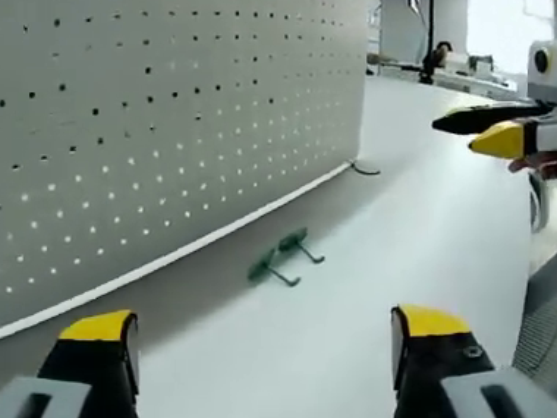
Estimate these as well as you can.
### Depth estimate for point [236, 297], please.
It's roughly 295 mm from the lens.

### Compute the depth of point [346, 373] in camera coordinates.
The depth is 223 mm.

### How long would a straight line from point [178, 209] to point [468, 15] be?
Roughly 5764 mm in a straight line.

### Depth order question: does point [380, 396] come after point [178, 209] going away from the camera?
no

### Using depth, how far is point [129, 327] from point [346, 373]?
190 mm

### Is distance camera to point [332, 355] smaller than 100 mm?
no

